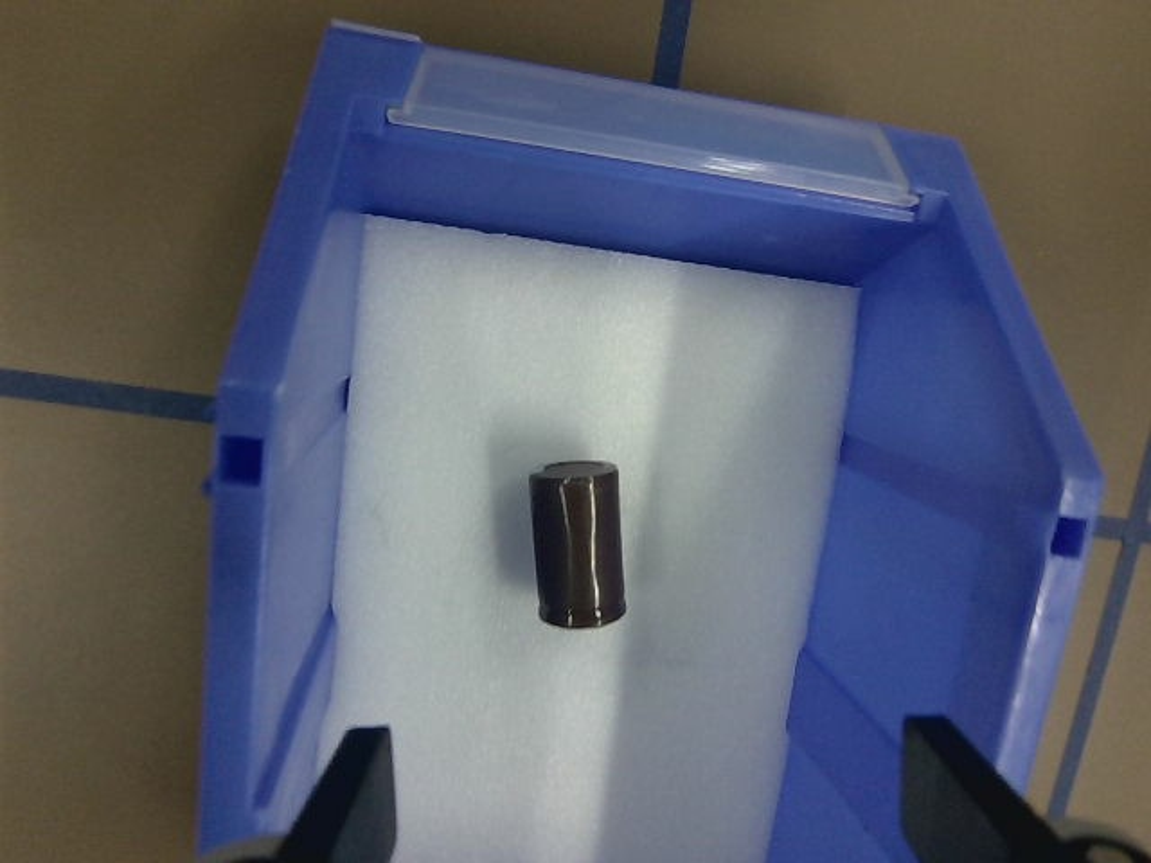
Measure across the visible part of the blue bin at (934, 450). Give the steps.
Real size: about 21.0 cm
Opposite edges: (214, 440), (1100, 474)
Size in the image = sqrt((1100 - 214)^2 + (474 - 440)^2) = 887 px
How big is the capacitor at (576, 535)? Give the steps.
Real size: about 5.5 cm
Opposite edges: (572, 463), (583, 628)
Size in the image = sqrt((583 - 572)^2 + (628 - 463)^2) = 165 px
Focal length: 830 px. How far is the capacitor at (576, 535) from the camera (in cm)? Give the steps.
Depth = focal length * real size / size in the image = 830 * 5.5 / 165 = 27.7 cm
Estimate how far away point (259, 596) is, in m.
0.179
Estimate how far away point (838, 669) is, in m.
0.298
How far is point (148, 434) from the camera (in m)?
0.295
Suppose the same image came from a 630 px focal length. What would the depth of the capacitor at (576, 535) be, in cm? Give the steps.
Depth = focal length * real size / size in the image = 630 * 5.5 / 165 = 21.0 cm
